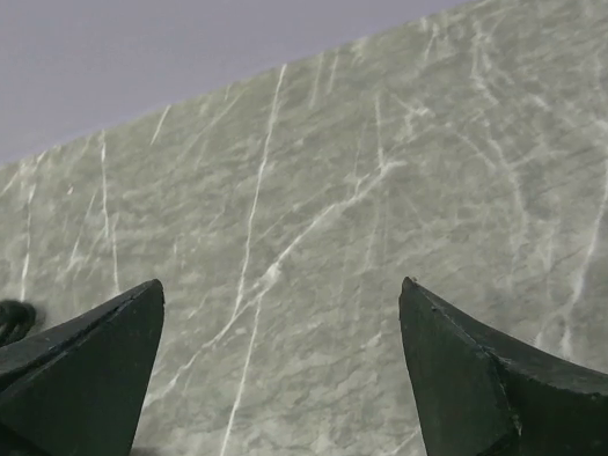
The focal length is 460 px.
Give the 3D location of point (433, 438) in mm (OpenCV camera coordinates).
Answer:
(32, 52, 113)

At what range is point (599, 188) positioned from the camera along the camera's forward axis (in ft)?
1.117

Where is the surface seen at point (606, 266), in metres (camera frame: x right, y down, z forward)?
(0.204, 0.026, 0.309)

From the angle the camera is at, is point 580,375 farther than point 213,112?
No

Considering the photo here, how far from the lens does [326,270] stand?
1.207 feet

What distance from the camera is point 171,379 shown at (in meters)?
0.354

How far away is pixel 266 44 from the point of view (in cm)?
51.5

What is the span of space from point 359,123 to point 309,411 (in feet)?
0.886

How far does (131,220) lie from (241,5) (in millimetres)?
252

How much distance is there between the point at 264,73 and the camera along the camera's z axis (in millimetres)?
535

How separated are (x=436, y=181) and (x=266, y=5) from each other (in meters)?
0.265

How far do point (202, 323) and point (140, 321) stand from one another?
0.830 ft

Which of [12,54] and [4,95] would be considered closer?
[12,54]

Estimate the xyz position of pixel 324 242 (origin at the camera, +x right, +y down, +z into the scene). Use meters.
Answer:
(0.017, 0.012, 0.383)

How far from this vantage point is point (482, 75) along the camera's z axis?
436mm

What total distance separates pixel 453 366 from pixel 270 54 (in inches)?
19.34

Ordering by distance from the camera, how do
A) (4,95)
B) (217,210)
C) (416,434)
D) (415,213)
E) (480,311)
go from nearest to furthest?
(416,434) → (480,311) → (415,213) → (217,210) → (4,95)

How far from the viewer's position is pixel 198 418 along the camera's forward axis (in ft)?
1.083

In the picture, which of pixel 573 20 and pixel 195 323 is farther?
pixel 573 20

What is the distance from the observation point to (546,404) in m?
0.061

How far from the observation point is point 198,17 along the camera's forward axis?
48.2 cm

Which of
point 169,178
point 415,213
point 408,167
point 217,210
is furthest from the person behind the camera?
point 169,178

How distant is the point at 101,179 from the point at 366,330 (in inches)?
14.04
